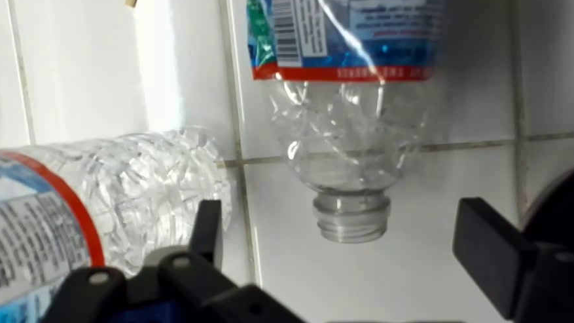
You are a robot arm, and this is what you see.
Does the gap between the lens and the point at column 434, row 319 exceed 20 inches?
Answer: No
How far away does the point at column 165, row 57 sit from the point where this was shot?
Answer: 8.6 inches
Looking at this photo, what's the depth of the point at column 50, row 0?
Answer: 9.0 inches
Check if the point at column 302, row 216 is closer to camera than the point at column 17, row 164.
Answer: No
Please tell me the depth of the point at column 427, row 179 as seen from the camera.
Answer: 7.8 inches
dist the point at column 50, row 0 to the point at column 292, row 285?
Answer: 7.1 inches
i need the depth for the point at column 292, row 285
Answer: 8.6 inches
